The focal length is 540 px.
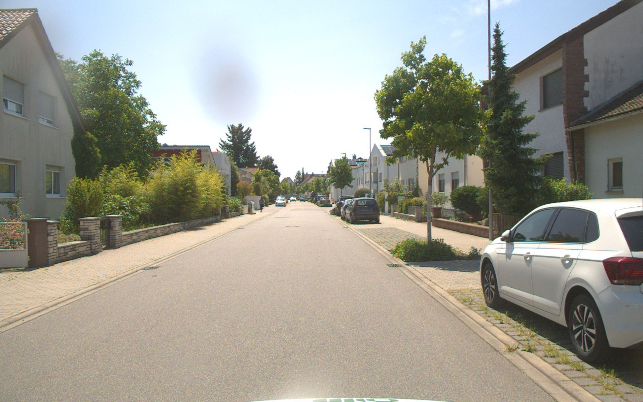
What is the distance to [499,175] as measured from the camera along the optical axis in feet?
56.5

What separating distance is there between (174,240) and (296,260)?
28.1 ft

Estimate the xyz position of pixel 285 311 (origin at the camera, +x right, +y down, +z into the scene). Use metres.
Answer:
(-0.56, 1.45, 7.27)

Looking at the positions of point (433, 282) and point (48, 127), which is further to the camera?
point (48, 127)

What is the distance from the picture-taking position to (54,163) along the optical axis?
2271cm

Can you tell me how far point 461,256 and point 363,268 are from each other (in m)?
3.36

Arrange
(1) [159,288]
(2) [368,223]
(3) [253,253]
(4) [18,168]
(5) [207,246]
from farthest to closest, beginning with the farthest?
(2) [368,223]
(4) [18,168]
(5) [207,246]
(3) [253,253]
(1) [159,288]

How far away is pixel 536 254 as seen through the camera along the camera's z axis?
6163mm

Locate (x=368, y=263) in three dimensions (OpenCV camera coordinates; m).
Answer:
(0.96, 1.43, 12.34)

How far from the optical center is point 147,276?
11087 millimetres

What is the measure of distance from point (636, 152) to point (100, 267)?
14.6 m

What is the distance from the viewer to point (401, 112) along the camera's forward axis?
46.2 feet

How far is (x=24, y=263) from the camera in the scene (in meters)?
12.1

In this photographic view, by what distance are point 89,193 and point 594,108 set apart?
18.7m

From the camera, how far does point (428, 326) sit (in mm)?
6487

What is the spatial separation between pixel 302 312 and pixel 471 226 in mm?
15149

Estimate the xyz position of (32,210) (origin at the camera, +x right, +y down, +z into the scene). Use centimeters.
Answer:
(-1125, 48, 2070)

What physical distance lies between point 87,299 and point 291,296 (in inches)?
133

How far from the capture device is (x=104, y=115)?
30.2 meters

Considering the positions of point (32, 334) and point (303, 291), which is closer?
point (32, 334)

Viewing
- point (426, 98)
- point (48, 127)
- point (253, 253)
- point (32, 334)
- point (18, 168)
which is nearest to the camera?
point (32, 334)

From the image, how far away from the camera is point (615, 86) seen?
59.7ft

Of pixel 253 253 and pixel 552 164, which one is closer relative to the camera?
pixel 253 253
